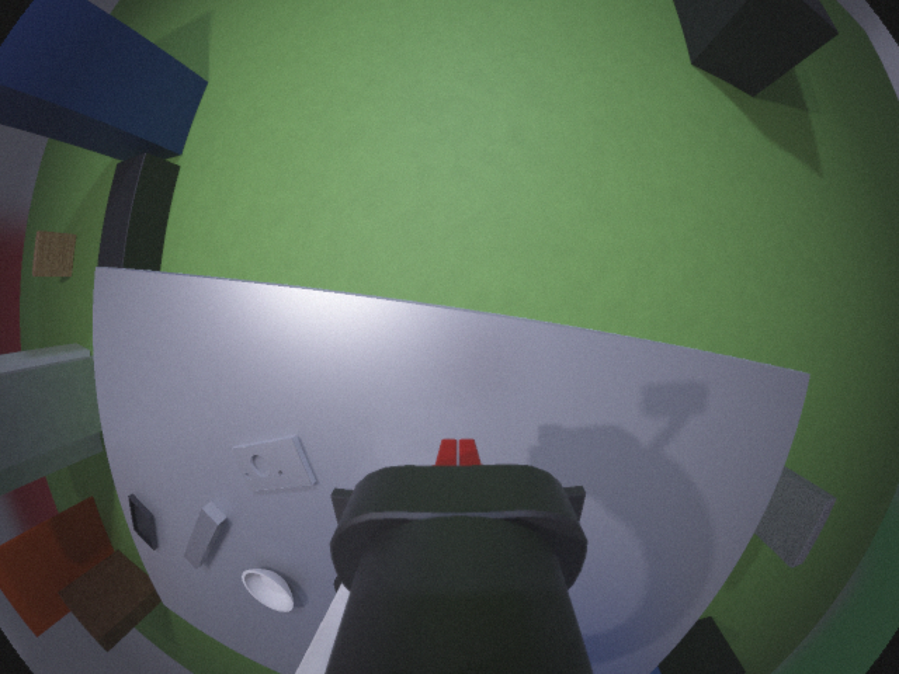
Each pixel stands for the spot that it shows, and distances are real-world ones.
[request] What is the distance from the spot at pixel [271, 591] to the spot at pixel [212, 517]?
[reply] approximately 146 millimetres
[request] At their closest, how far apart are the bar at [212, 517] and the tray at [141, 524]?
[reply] approximately 98 millimetres
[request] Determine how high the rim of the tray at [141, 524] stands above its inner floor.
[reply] approximately 10 millimetres
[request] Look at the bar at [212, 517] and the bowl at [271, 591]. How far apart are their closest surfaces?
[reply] approximately 64 millimetres
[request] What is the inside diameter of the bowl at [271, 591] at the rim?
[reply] approximately 75 millimetres
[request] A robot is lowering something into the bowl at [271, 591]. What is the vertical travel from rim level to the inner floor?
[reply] approximately 21 millimetres
